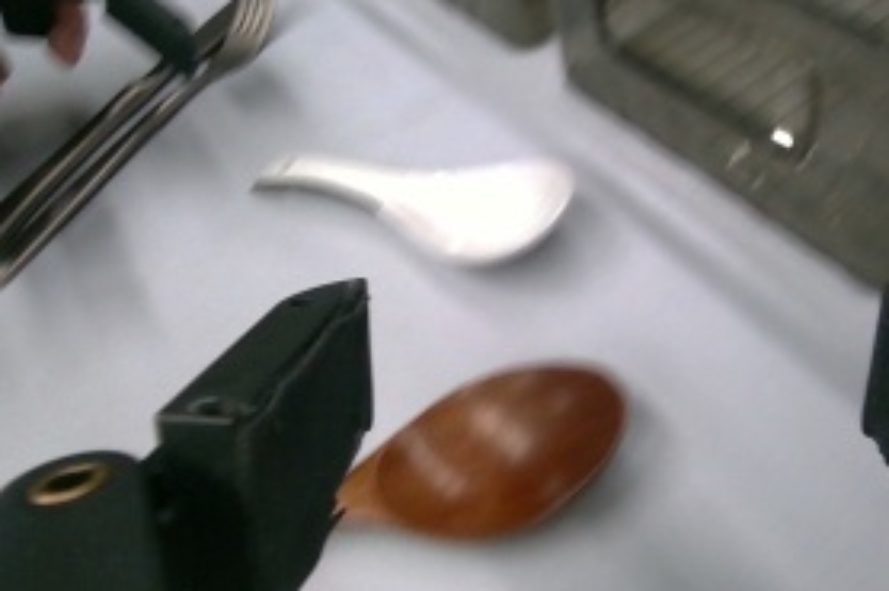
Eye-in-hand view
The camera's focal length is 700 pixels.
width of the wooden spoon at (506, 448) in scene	3.9 cm
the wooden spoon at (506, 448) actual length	6.8 cm
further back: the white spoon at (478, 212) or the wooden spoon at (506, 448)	the white spoon
